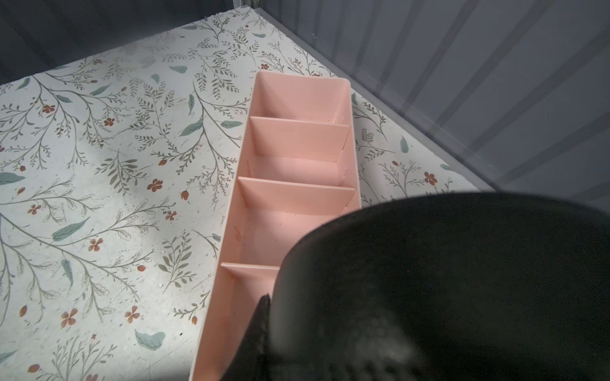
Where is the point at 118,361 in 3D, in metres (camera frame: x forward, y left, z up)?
(0.182, 0.151, -0.139)

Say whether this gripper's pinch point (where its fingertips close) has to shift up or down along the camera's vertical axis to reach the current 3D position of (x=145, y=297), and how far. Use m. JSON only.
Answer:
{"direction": "down", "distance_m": 0.049}

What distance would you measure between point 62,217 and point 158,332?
164mm

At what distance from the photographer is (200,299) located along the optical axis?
0.208m

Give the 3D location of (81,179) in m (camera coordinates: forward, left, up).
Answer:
(0.255, 0.256, 0.008)

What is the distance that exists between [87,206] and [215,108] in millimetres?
194

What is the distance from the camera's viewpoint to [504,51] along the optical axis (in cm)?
24.3

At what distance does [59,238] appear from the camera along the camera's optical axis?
0.223 m

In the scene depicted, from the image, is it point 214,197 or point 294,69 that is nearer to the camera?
point 214,197

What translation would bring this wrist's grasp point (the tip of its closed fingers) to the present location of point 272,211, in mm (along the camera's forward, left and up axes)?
(159, 29, 23)

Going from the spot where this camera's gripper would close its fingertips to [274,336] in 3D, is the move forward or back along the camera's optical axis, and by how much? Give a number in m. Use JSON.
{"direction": "back", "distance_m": 0.033}

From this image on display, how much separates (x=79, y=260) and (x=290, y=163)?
0.244m

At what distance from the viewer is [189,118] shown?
313mm

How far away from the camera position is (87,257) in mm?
217

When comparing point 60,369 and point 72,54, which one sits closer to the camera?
point 60,369

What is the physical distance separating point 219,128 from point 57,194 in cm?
19.5

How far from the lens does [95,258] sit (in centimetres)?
21.7

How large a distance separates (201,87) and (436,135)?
38.9 cm

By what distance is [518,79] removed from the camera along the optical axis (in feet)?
0.808

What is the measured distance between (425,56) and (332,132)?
19.2 centimetres

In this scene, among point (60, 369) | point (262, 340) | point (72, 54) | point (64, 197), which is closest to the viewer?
point (262, 340)

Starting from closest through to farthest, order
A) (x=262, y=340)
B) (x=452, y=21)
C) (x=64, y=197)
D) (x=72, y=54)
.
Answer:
(x=262, y=340) → (x=64, y=197) → (x=452, y=21) → (x=72, y=54)

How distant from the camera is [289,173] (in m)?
0.282

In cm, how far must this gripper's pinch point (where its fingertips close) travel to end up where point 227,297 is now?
12.7

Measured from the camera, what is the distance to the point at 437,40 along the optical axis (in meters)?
0.285

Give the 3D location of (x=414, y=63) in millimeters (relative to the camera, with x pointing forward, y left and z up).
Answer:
(321, -178, 173)

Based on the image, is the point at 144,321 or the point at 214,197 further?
the point at 214,197
